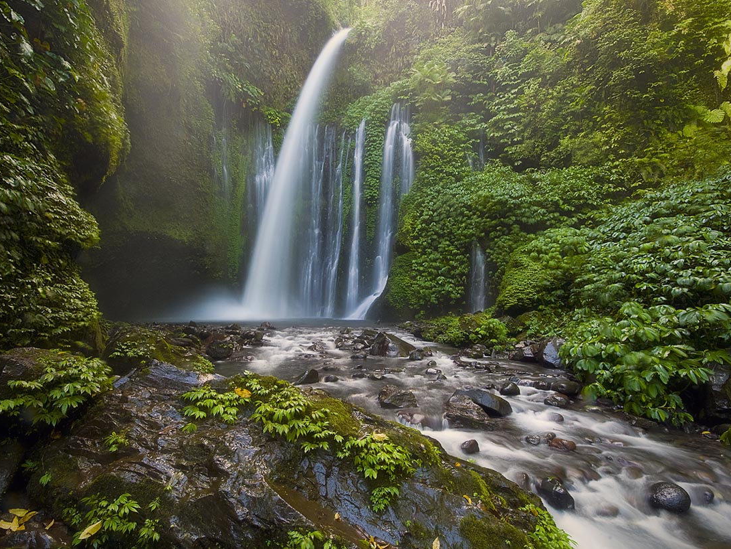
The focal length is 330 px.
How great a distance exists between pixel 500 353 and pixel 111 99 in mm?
10102

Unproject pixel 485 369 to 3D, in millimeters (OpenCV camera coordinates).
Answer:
(2292, 1817, 6286)

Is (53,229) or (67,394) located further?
(53,229)

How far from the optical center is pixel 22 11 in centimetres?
448

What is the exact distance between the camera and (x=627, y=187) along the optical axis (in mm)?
9549

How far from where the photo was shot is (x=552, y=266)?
7992mm

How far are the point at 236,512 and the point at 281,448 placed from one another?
450mm

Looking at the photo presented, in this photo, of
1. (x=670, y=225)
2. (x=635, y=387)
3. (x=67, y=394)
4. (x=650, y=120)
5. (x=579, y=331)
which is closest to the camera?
(x=67, y=394)

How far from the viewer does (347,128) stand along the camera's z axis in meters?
16.9

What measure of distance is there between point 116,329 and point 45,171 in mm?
3702

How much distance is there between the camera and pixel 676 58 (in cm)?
979

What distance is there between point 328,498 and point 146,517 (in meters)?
0.96

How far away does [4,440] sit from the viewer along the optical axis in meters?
2.15

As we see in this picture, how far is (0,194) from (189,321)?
10778mm

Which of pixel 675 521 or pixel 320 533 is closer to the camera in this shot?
pixel 320 533

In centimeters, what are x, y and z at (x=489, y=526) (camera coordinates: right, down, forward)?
(72, 147, 192)

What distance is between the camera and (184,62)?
40.4ft

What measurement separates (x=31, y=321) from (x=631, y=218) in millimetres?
10535

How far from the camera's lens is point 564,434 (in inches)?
153

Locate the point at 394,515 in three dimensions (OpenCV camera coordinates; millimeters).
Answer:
(172, 1428, 1959)

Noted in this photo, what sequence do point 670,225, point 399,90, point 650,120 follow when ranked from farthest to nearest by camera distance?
point 399,90, point 650,120, point 670,225

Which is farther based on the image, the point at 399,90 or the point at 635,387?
the point at 399,90

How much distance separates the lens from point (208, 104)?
13.8m
